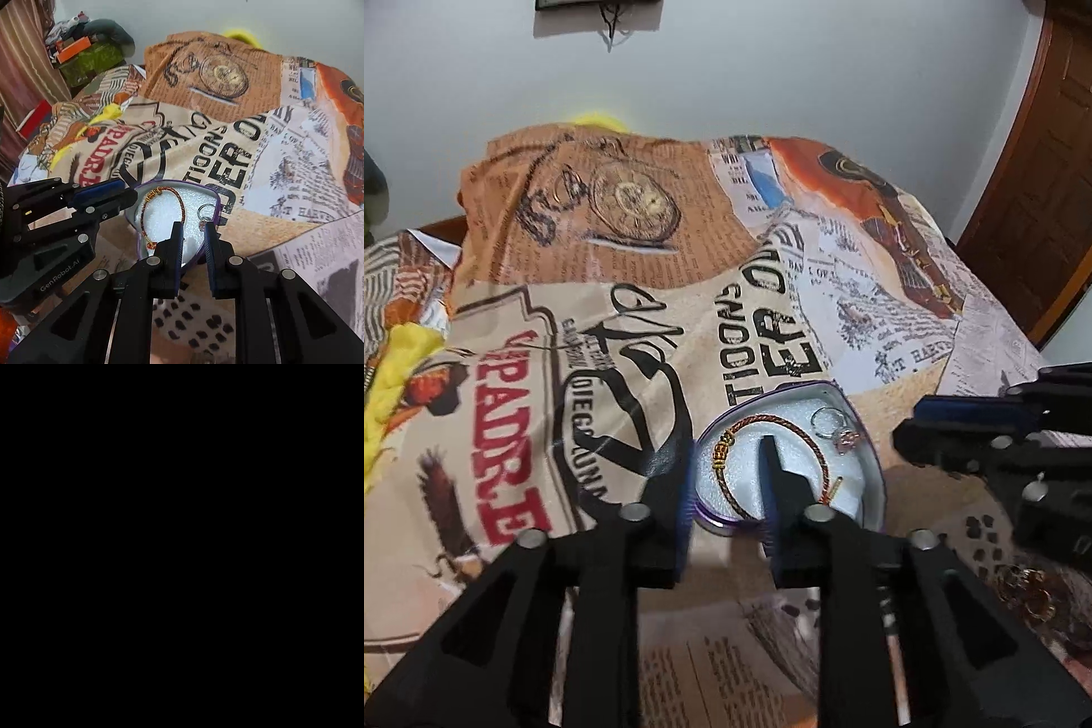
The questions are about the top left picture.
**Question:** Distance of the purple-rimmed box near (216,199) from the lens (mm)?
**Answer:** 170

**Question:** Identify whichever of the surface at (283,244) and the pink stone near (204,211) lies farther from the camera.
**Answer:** pink stone near (204,211)

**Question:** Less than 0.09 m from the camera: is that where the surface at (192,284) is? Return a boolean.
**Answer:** False

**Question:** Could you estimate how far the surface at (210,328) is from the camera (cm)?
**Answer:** 9.9

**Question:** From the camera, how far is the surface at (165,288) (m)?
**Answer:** 0.063

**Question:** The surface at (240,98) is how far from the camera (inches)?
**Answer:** 14.1

